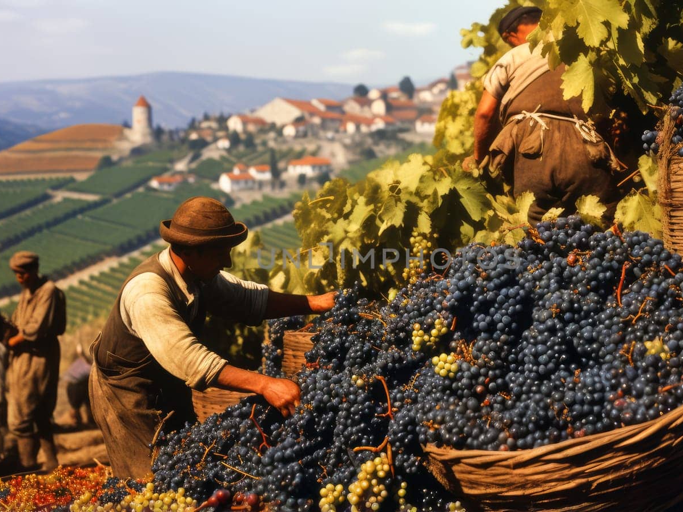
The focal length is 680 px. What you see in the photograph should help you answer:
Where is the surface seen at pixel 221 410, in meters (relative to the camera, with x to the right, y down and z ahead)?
(-0.57, 0.74, 3.30)

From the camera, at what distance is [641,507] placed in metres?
2.10

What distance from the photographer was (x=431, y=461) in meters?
2.29

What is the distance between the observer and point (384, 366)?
2.51 metres

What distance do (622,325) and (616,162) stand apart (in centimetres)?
144

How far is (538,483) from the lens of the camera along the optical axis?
6.66 feet

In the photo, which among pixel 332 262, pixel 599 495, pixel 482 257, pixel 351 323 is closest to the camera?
pixel 599 495

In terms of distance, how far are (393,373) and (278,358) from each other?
3.89 feet

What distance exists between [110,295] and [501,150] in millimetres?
67332

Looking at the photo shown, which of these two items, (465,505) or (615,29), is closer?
(465,505)

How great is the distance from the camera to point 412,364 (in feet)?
8.28

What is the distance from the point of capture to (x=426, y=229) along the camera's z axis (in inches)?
134

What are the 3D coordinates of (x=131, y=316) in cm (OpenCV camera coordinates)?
(-89, 26, 294)

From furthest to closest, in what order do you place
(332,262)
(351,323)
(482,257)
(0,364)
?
(0,364)
(332,262)
(351,323)
(482,257)

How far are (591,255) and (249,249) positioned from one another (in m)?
2.99

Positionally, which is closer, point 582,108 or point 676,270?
point 676,270

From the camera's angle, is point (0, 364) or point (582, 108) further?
point (0, 364)

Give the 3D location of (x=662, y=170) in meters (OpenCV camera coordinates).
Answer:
(1.39, -0.37, 2.86)

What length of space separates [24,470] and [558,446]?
6.50m

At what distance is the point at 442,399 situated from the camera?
7.50 ft

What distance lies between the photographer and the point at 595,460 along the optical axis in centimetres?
197

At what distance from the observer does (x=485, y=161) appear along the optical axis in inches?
150

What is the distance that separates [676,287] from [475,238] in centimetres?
119
